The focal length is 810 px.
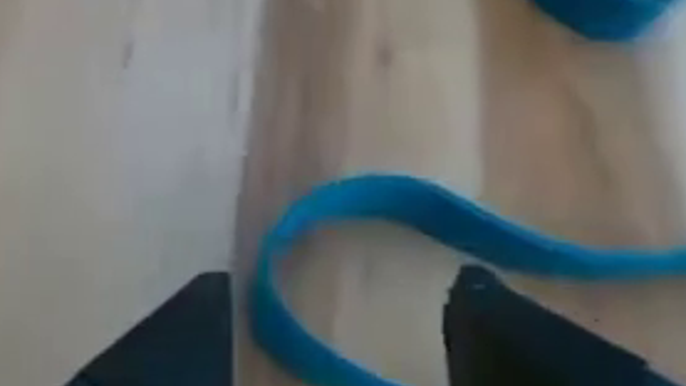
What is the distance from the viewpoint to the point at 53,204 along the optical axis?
12.9cm

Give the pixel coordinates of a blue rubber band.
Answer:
[630, 315]

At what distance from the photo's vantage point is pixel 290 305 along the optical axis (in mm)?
133

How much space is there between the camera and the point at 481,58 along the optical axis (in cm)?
16.2

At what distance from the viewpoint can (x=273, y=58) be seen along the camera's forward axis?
0.491ft

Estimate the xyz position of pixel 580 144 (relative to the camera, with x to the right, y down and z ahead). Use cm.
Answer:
(4.5, -1.0, 16.0)

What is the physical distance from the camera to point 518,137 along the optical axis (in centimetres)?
15.7

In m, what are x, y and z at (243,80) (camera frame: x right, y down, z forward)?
(-0.018, -0.021, 0.146)

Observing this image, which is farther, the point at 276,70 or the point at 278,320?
the point at 276,70

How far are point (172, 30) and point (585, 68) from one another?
0.083 m

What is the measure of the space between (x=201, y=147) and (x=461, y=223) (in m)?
0.047

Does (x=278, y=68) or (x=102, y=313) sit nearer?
(x=102, y=313)

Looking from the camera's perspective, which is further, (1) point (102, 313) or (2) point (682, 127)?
(2) point (682, 127)

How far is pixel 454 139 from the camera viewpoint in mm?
153

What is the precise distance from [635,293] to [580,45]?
2.05 inches

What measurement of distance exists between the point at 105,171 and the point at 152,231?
13mm

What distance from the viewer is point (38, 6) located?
14.2 centimetres

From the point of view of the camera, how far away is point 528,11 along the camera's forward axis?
0.555ft
